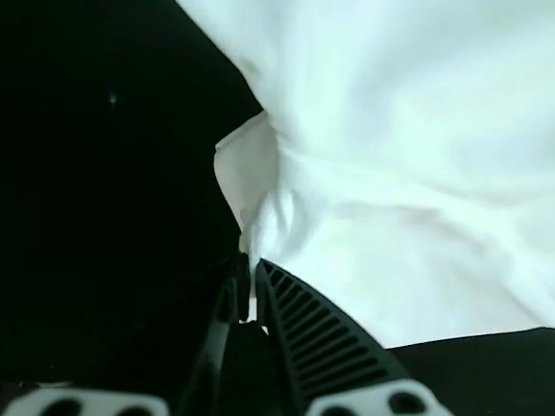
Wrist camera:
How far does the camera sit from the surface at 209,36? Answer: The surface at 209,36 sits about 14 cm away.
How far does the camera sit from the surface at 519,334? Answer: The surface at 519,334 sits about 20 cm away.
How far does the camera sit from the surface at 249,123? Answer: The surface at 249,123 sits about 15 cm away.
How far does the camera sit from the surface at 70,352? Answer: The surface at 70,352 sits about 21 cm away.
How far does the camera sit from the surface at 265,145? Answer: The surface at 265,145 sits about 15 cm away.
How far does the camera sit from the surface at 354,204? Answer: The surface at 354,204 sits about 15 cm away.
